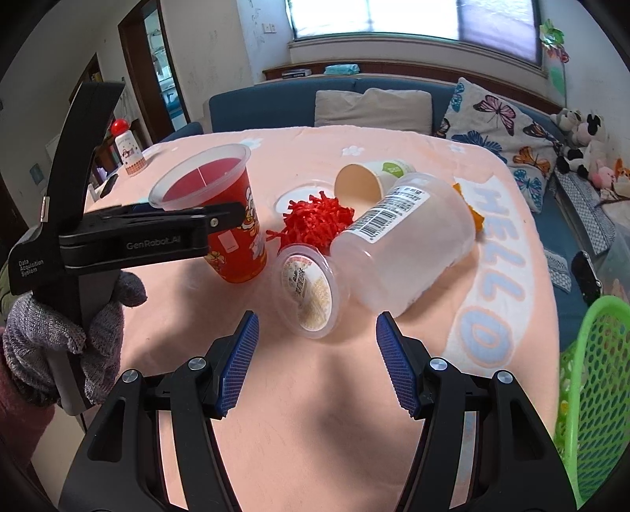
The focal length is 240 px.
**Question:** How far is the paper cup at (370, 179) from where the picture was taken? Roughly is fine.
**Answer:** 9 in

